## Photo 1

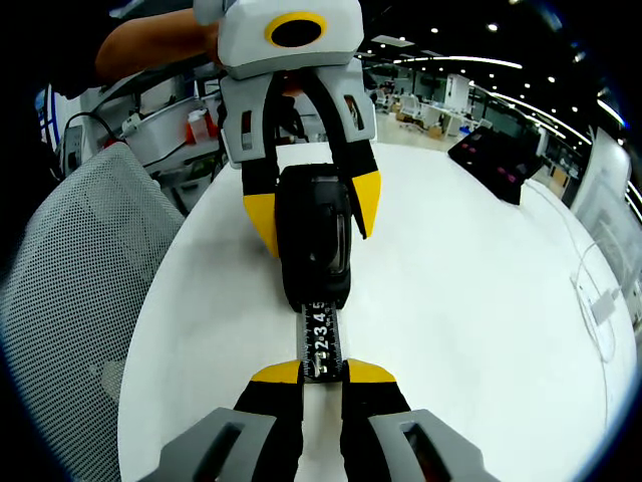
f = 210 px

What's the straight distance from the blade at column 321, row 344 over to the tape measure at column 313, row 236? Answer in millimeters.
65 millimeters
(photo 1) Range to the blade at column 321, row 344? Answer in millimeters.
121 millimeters
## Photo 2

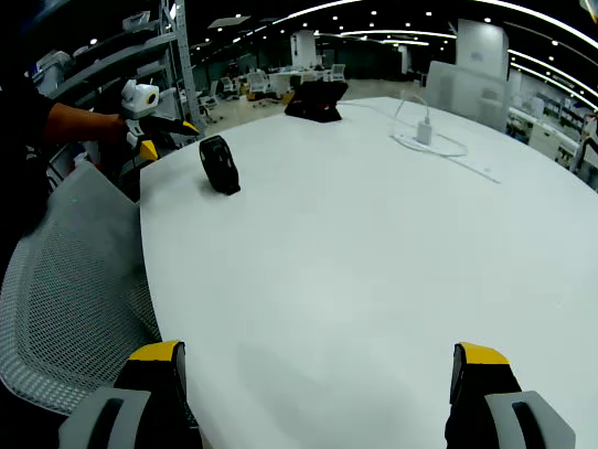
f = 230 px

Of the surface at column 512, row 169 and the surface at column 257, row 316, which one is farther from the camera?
the surface at column 512, row 169
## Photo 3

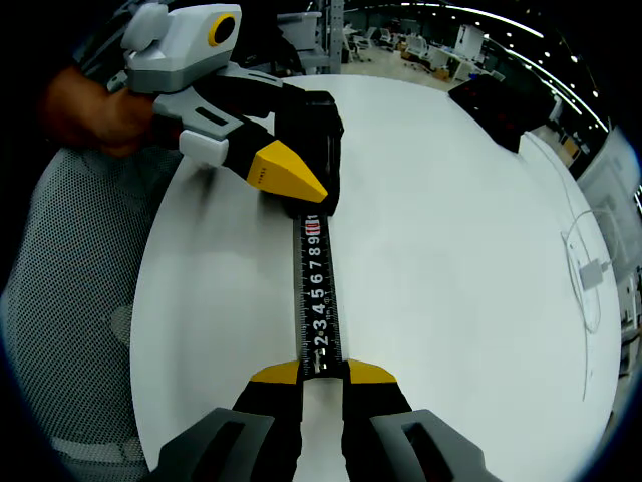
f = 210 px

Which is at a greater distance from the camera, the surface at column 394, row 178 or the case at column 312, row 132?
the surface at column 394, row 178
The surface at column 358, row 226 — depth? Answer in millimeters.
165 millimeters
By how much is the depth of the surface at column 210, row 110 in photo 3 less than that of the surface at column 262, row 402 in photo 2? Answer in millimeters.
39 millimeters
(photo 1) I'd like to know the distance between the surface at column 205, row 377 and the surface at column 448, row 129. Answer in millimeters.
4276 millimeters
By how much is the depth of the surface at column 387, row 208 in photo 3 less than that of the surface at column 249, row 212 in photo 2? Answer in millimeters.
147 millimeters
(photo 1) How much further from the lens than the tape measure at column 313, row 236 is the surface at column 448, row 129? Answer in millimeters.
2719 millimeters
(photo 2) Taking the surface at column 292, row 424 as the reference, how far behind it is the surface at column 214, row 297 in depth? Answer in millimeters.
96 millimeters
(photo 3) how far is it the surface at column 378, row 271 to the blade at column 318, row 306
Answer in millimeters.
58 millimeters
